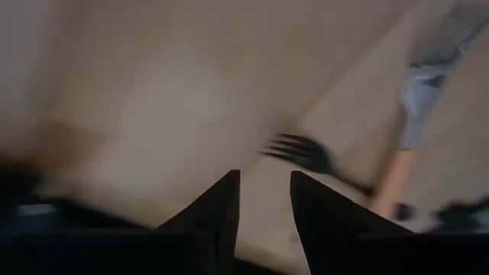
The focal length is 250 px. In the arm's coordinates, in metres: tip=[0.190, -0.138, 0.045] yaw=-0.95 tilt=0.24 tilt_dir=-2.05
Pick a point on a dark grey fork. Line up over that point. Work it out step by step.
Dark grey fork: pixel (301, 153)
Spot straight below the gripper: (251, 119)
Offset right in the picture ≈ 0.037 m
Offset up in the picture ≈ -0.030 m
Picture right, in the arm's axes = (cos(yaw), sin(yaw)) = (cos(-0.95), sin(-0.95)) = (0.582, -0.813)
Picture up, in the arm's axes = (-sin(yaw), cos(yaw)) = (0.813, 0.582)
Move = offset right * picture right + offset up * picture up = 0.037 * (0.582, -0.813) + (-0.030) * (0.813, 0.582) = (-0.003, -0.048) m
Goal = tip + move = (0.190, -0.138) + (-0.003, -0.048) = (0.187, -0.186) m
Distance to move = sqrt((-0.003)^2 + (-0.048)^2) = 0.048 m
Lined up to begin with (within 0.02 m)? 0.048 >= 0.02, so no
